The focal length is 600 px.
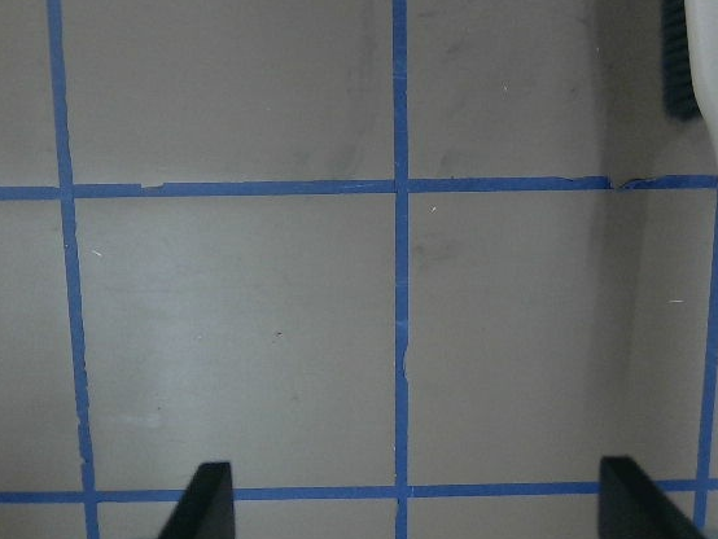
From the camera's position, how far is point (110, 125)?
1.412 ft

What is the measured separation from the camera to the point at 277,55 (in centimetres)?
42.2

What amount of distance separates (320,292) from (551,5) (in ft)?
0.866

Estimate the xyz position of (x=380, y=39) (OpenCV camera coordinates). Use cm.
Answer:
(1.5, -16.3, 41.9)

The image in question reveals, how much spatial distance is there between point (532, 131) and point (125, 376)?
0.355m

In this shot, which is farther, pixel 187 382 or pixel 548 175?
pixel 187 382

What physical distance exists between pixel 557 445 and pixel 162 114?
388 millimetres

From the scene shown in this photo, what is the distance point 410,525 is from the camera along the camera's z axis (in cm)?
48.0

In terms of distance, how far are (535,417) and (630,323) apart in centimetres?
10.2

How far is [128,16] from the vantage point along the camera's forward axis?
417mm

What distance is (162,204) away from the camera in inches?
17.32

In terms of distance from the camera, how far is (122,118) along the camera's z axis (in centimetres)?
43.0

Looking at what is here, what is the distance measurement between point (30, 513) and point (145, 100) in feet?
1.099

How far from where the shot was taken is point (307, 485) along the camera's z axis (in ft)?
1.560

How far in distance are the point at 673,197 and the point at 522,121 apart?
0.126 m

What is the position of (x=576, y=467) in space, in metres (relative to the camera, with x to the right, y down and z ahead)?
(0.170, 0.155, 0.471)

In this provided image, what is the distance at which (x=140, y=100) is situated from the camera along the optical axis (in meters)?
0.427

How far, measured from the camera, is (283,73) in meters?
0.424

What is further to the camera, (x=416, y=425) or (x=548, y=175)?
(x=416, y=425)

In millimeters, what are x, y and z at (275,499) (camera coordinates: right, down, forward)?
(-66, 181, 478)

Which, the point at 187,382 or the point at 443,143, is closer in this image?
the point at 443,143
